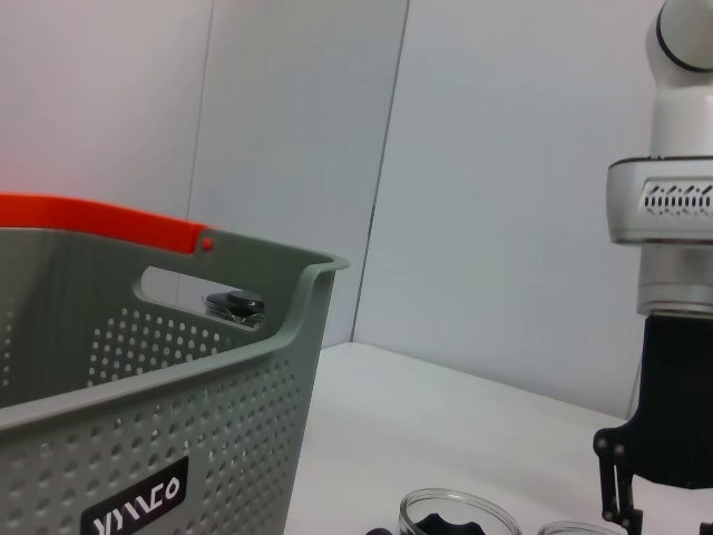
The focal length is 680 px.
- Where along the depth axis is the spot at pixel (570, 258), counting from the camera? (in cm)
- Looks like 88.9 cm.
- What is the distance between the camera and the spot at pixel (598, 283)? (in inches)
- I'd say 34.6 in.
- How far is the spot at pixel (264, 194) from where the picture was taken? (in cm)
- Around 75.2 cm.
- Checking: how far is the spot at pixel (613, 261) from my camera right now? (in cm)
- 86.9 cm or so.
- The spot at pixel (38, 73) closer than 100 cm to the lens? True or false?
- true
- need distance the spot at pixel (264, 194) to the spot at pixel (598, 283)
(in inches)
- About 17.6 in.
